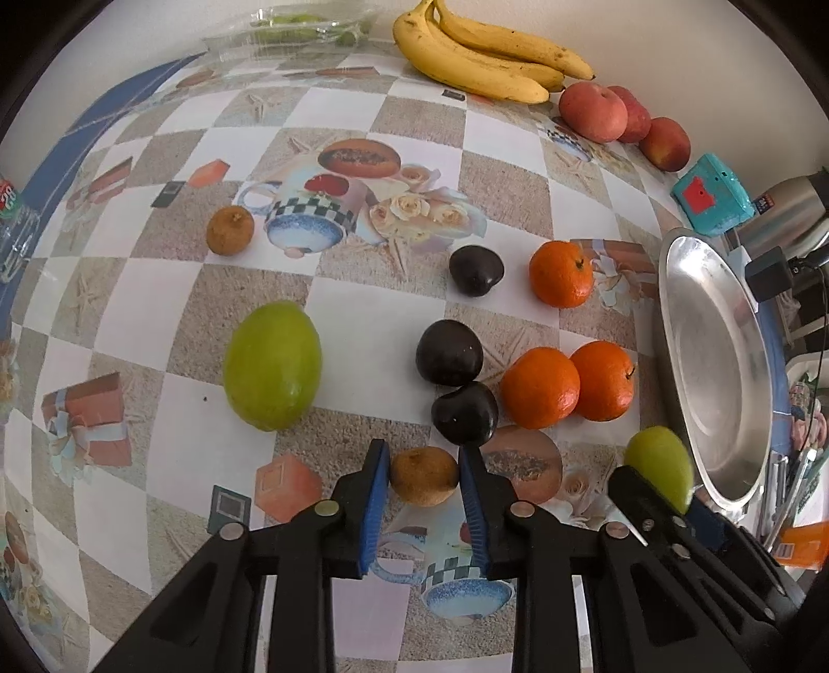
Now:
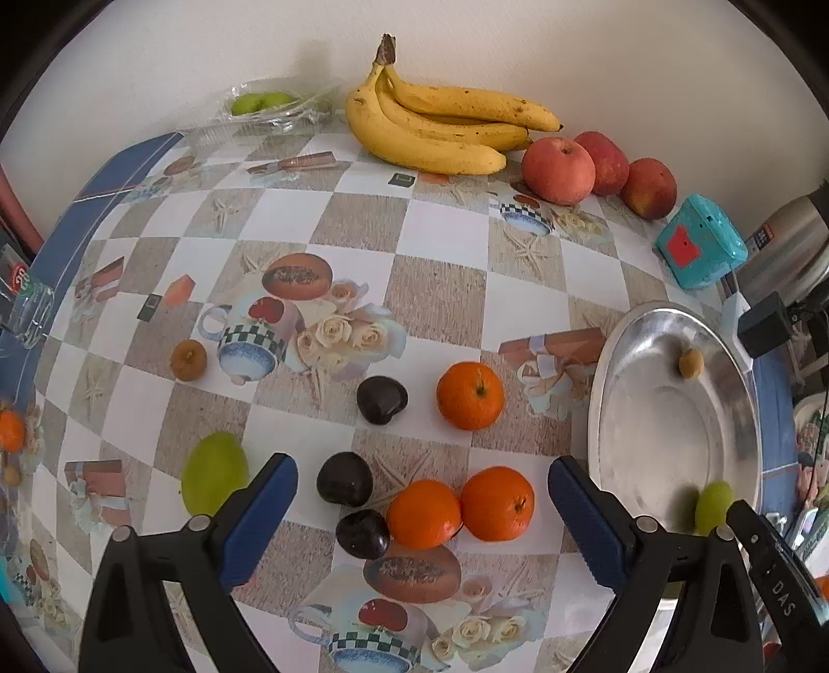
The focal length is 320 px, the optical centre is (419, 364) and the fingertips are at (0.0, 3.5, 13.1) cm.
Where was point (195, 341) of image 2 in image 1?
[240, 207]
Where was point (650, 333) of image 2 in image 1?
[686, 255]
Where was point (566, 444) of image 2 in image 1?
[632, 339]
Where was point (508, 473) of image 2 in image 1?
[610, 345]
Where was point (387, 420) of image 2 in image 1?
[486, 291]
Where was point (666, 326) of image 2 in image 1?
[697, 253]
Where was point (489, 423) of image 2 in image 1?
[581, 302]
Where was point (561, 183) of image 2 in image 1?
[600, 120]
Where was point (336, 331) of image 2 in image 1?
[413, 206]
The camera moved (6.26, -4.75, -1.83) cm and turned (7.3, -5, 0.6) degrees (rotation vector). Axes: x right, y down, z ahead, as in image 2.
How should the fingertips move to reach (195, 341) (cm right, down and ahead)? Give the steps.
Match in image 1: (240, 207)
Lens distortion: too large to triangulate
Depth by eye ≈ 16.6 cm
Right of the camera ≈ -14.3 cm
Down from the camera ≈ -1.5 cm
From the fingertips = (right, down, depth) - fingertips = (-14.3, -1.5, 16.6) - (0.0, 3.5, 13.1) = (-14.3, -5.0, 3.5) cm
Would closing now pinch that exact spot? no
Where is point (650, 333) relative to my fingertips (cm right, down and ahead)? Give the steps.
Match in image 1: (686, 255)
Lens distortion: too large to triangulate
Depth by eye ≈ 20.3 cm
Right of the camera ≈ 18.2 cm
Down from the camera ≈ -2.5 cm
From the fingertips = (right, down, depth) - fingertips = (18.2, -2.5, 20.3) - (0.0, 3.5, 13.1) = (18.2, -6.0, 7.2) cm
Would closing now pinch that exact spot? no
